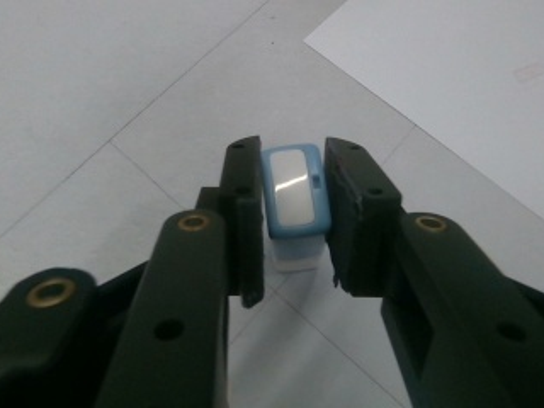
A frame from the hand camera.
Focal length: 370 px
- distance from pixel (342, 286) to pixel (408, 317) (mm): 21
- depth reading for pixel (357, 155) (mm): 102
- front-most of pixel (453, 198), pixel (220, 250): pixel (220, 250)
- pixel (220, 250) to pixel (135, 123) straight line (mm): 107
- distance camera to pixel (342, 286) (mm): 95
